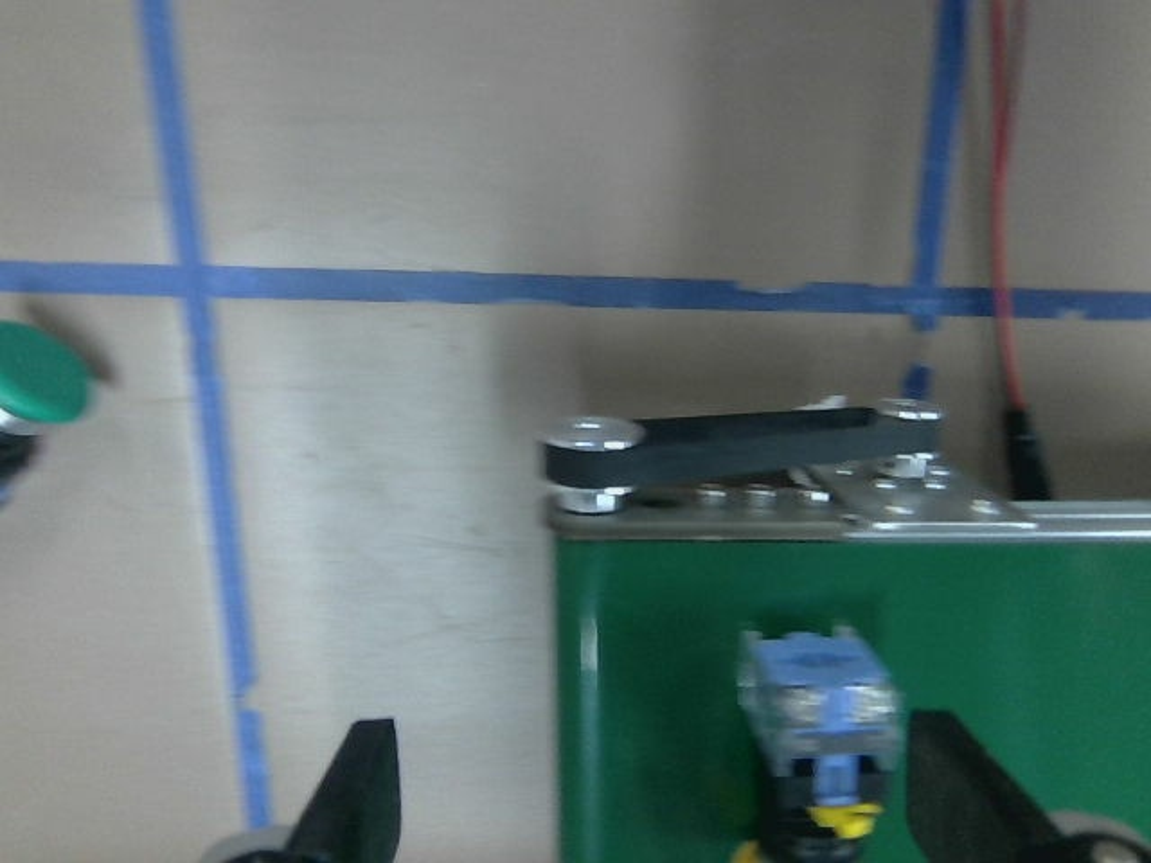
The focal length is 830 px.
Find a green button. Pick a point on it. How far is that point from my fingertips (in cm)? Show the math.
Where the fingertips would meet: at (644, 733), depth ≈ 16.0 cm
Green button: at (42, 369), depth ≈ 27.6 cm
Ahead = object depth - fingertip depth = 27.6 - 16.0 = 11.6 cm
Right of the fingertips ≈ -19.2 cm
Down from the fingertips ≈ -7.9 cm
Straight-line distance = √(ahead² + right² + down²) = √(11.6² + (-19.2)² + (-7.9)²) = 23.8 cm
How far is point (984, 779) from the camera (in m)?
0.119
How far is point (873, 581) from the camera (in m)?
0.233
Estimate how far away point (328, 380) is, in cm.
28.9
